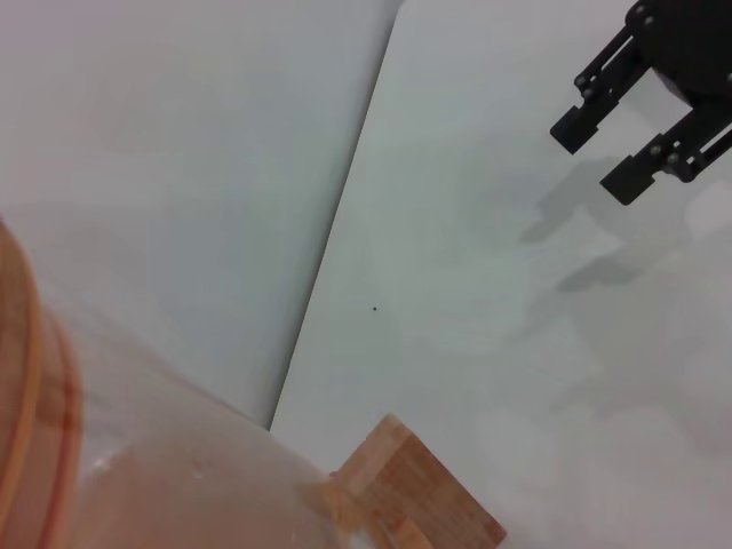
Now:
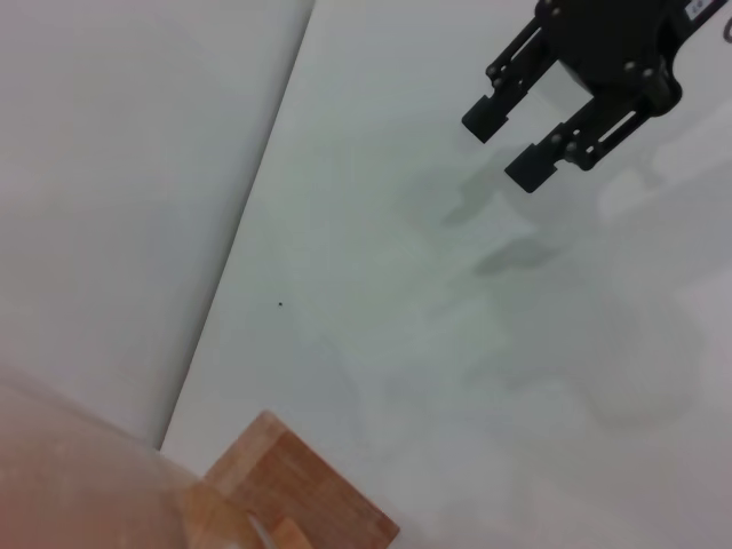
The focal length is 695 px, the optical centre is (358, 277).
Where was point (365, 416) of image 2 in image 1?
[462, 418]
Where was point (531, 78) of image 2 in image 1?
[622, 88]
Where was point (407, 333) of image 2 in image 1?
[500, 337]
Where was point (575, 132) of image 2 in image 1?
[676, 143]
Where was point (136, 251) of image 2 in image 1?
[239, 262]
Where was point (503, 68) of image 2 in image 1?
[593, 78]
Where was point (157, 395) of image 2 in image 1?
[260, 396]
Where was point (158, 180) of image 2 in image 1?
[256, 194]
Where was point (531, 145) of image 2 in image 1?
[628, 157]
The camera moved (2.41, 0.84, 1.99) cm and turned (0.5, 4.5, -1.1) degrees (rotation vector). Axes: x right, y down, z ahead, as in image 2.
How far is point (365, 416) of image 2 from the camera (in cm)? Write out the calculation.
In image 1: (462, 418)
Lens distortion: small
Without the rotation = (462, 418) rotated by (-0.5, -4.5, 1.1) degrees = (404, 425)
Parallax in x = 404 − 365 = 39 px
Pixels from centre = 404 − 358 = 46 px
Depth = (focal length × move right − pixels from centre × move ahead) / parallax = (695 × 2.41 − 46 × 1.99) / 39 = (1674.95 − 91.54) / 39 = 1583.41 / 39 = 40.6 cm
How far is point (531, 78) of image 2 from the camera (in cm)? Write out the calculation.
In image 1: (622, 88)
Lens distortion: small
Without the rotation = (622, 88) rotated by (-0.5, -4.5, 1.1) degrees = (564, 104)
Parallax in x = 564 − 531 = 33 px
Pixels from centre = 564 − 358 = 206 px
Depth = (focal length × move right − pixels from centre × move ahead) / parallax = (695 × 2.41 − 206 × 1.99) / 33 = (1674.95 − 409.94) / 33 = 1265.01 / 33 = 38.3 cm
